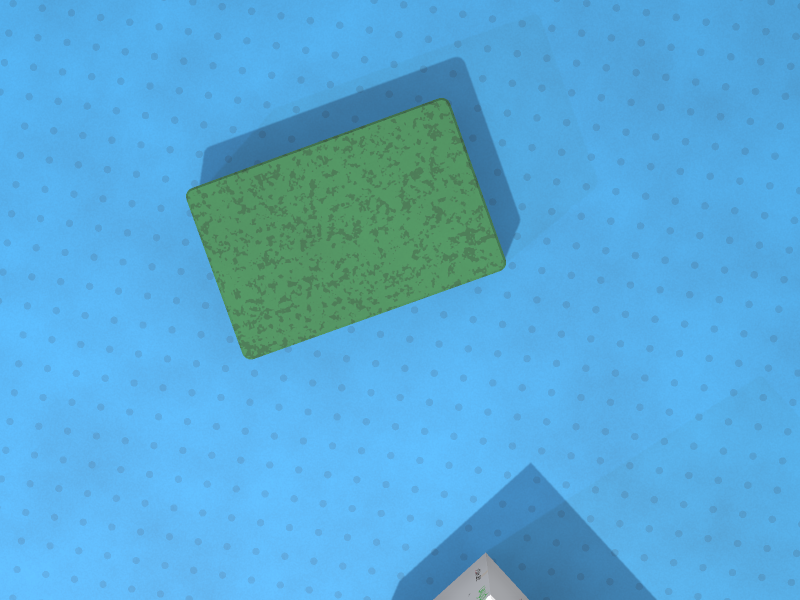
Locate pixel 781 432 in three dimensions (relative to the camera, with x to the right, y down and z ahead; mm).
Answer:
(157, 55, 597)

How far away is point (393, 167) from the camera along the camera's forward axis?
22.44 inches

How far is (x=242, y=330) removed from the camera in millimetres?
575

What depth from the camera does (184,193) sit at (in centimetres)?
60.1

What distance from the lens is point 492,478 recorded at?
0.602 metres

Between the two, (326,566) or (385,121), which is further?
(326,566)

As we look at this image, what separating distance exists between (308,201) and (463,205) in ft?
0.201

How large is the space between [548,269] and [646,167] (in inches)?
2.28

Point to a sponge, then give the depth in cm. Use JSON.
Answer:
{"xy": [346, 229], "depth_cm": 57.2}

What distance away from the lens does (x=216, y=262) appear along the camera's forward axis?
57.4 centimetres

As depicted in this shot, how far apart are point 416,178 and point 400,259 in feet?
0.107

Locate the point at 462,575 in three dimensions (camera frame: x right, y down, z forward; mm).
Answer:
(26, 114, 599)

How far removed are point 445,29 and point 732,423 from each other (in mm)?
201

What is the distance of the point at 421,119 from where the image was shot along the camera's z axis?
569 mm

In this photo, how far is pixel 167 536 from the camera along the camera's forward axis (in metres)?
0.608

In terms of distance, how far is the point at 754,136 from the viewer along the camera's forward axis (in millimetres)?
592
